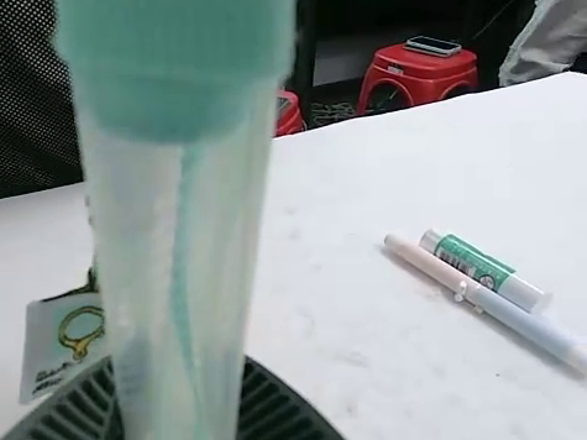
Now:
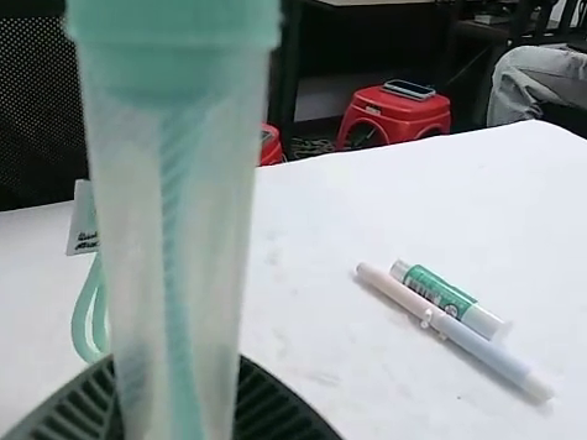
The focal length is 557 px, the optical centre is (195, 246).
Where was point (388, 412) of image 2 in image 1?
[421, 393]
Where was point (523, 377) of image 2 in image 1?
[566, 351]
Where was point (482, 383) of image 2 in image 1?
[522, 359]
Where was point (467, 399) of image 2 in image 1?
[506, 377]
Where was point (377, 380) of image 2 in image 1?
[408, 358]
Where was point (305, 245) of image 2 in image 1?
[328, 217]
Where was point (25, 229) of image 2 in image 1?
[38, 211]
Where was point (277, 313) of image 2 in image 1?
[300, 290]
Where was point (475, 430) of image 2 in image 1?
[515, 410]
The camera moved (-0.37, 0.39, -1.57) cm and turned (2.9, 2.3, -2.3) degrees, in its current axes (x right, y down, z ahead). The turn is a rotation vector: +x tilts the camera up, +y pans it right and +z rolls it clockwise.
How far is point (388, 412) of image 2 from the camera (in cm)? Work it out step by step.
In image 1: (421, 393)
Lens distortion: small
With the camera's turn undone = (421, 393) rotated by (-2.9, -2.3, 2.3) degrees = (392, 430)
Parallax in y = 430 - 412 = 18 px
Pixels from centre = 430 - 246 = 184 px
Depth = (focal length · move down - pixels from centre · move ahead) / parallax = (557 · 0.39 - 184 · (-1.57)) / 18 = (217.23 - (-288.88)) / 18 = 506.11 / 18 = 28.1 cm
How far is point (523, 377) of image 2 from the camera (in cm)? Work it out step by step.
In image 1: (566, 351)
Lens distortion: small
With the camera's turn undone = (566, 351) rotated by (-2.9, -2.3, 2.3) degrees = (534, 392)
Parallax in y = 392 - 377 = 15 px
Pixels from centre = 392 - 246 = 146 px
Depth = (focal length · move down - pixels from centre · move ahead) / parallax = (557 · 0.39 - 146 · (-1.57)) / 15 = (217.23 - (-229.22)) / 15 = 446.45 / 15 = 29.8 cm
